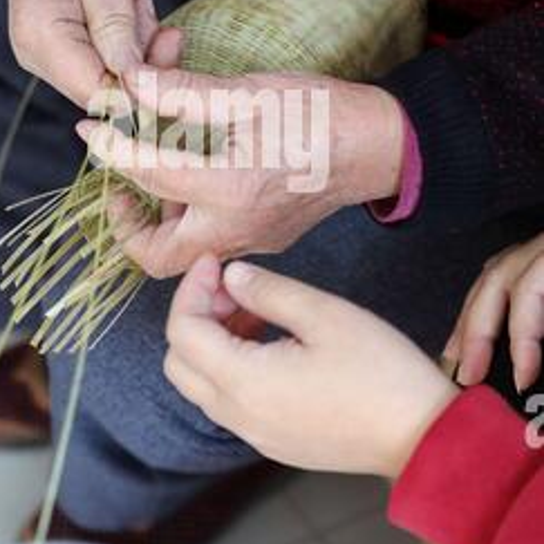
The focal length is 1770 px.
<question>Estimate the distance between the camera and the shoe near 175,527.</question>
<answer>5.0 feet.</answer>
